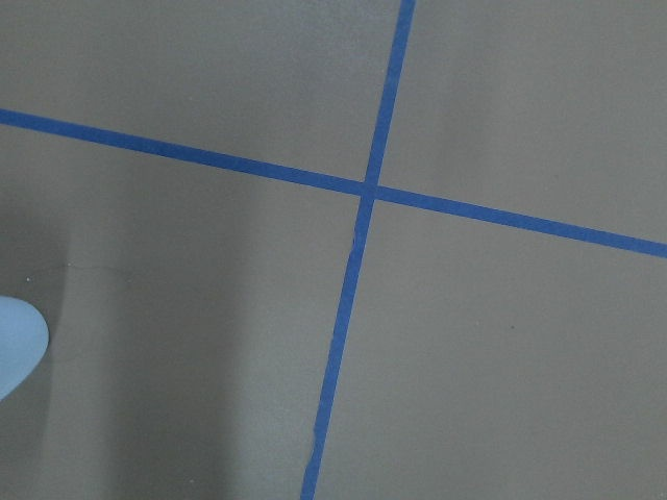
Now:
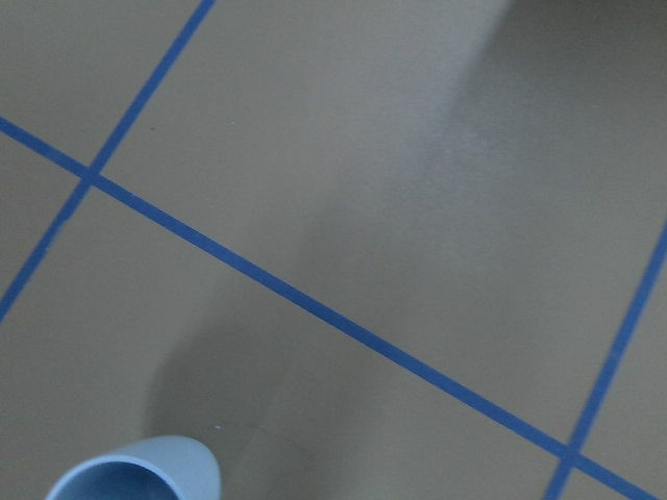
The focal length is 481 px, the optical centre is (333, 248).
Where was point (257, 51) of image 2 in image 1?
out of view
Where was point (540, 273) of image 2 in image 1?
[270, 24]
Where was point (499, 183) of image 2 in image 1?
out of view
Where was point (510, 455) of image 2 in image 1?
[292, 210]
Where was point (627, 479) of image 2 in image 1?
[403, 194]
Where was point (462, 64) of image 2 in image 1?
out of view
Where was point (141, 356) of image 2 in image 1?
out of view
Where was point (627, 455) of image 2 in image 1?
[398, 173]
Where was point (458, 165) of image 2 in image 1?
out of view
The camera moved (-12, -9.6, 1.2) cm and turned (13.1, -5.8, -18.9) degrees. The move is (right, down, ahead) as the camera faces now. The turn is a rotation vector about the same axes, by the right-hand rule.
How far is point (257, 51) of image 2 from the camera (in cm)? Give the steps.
Same point in image 1: out of view, so can't triangulate
Depth by eye ≈ 38.0 cm
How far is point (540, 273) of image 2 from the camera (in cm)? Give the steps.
Same point in image 1: (270, 24)
Lens distortion: small
Corrected for the turn = (270, 24) rotated by (-13.1, 5.8, 18.9) degrees = (374, 146)
Shift in x = 374 - 540 = -166 px
Pixels from centre = 374 - 333 = 41 px
Depth = (focal length * move right - pixels from centre * move ahead) / shift = (481 * (-12) - 41 * 1.2) / (-166) = (-5772 - 49.2) / (-166) = -5821.2 / (-166) = 35.1 cm
